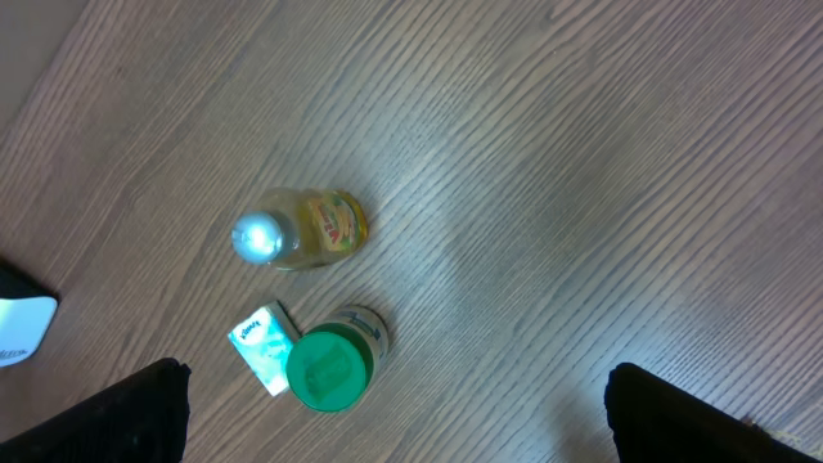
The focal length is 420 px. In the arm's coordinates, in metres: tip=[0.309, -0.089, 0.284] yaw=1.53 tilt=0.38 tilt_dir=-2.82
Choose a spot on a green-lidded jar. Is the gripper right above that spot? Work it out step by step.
Green-lidded jar: at (338, 354)
Spot straight below the gripper: (453, 245)
Gap right in the image ≈ -0.083 m
Gap up in the image ≈ -0.078 m
Image right, in the arm's axes = (cos(yaw), sin(yaw)) = (cos(1.53), sin(1.53)) = (0.041, 0.999)
Image up, in the arm's axes = (-sin(yaw), cos(yaw)) = (-0.999, 0.041)
Move = gap right × image right + gap up × image up = -0.083 × (0.041, 0.999) + (-0.078) × (-0.999, 0.041) = (0.075, -0.086) m
Goal = tip + move = (0.309, -0.089) + (0.075, -0.086) = (0.384, -0.175) m
Distance to move = √(0.075² + (-0.086)²) = 0.114 m
Lined up (within 0.02 m)? 0.114 ≥ 0.02, so no
